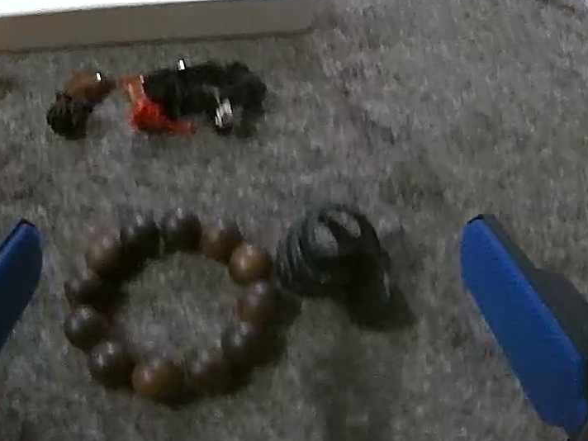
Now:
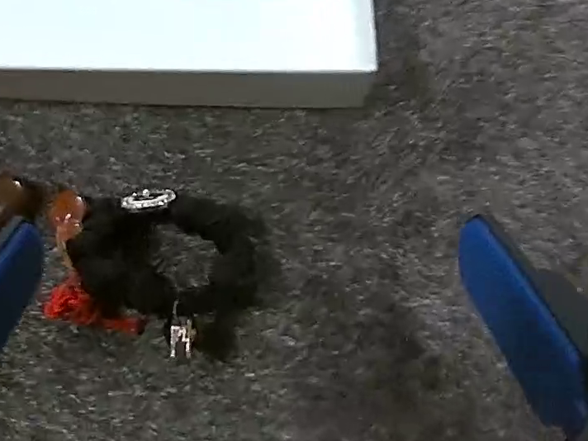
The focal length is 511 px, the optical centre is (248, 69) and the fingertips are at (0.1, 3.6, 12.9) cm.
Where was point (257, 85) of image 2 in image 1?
[244, 10]
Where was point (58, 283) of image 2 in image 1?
[135, 105]
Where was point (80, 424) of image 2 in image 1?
[153, 194]
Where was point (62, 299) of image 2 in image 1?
[138, 110]
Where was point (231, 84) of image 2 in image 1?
[222, 12]
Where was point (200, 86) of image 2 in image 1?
[202, 17]
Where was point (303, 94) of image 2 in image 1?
[270, 21]
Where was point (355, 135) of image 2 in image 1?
[305, 41]
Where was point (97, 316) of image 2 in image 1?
[164, 120]
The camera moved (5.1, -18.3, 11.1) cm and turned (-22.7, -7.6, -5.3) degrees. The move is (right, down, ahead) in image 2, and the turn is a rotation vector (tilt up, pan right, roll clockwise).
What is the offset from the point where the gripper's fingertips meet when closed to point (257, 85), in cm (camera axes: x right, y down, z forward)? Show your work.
Same point in image 1: (244, 10)
Lens distortion: small
Corrected for the turn = (244, 10) rotated by (22.7, 7.6, 5.3) degrees = (334, -216)
Disparity in y = -216 - 85 = -301 px
Pixels from centre = -216 - 69 = -285 px
Depth = (focal length × move down - pixels from centre × move ahead) / disparity = (511 × (-18.3) - (-285) × 11.1) / (-301) = (-9351.3 - (-3163.5)) / (-301) = -6187.8 / (-301) = 20.6 cm
Right of the camera = (x - centre x) × depth / focal length = (257 - 248) × 20.6 / 511 = 0.4 cm
Down from the camera = (y - centre y) × depth / focal length = (85 - 69) × 20.6 / 511 = 0.6 cm
From the fingertips = (right, down, depth) - fingertips = (0.4, 0.6, 20.6) - (0.1, 3.6, 12.9) = (0.3, -3.0, 7.7) cm
If I closed now, would that point be between the fingertips? no
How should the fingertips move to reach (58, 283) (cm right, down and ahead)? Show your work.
Same point in image 1: (135, 105)
Lens distortion: large, but it mostly cancels out here
Corrected for the turn = (135, 105) rotated by (22.7, 7.6, 5.3) degrees = (208, -110)
Disparity in y = -110 - 283 = -393 px
Pixels from centre = -110 - 69 = -179 px
Depth = (focal length × move down - pixels from centre × move ahead) / disparity = (511 × (-18.3) - (-179) × 11.1) / (-393) = (-9351.3 - (-1986.9)) / (-393) = -7364.4 / (-393) = 18.7 cm
Right of the camera ≈ -7.9 cm
Down from the camera ≈ 8.9 cm
From the fingertips = (right, down, depth) - fingertips = (-7.9, 8.9, 18.7) - (0.1, 3.6, 12.9) = (-8.0, 5.3, 5.8) cm
If I closed now, would that point be between the fingertips? no
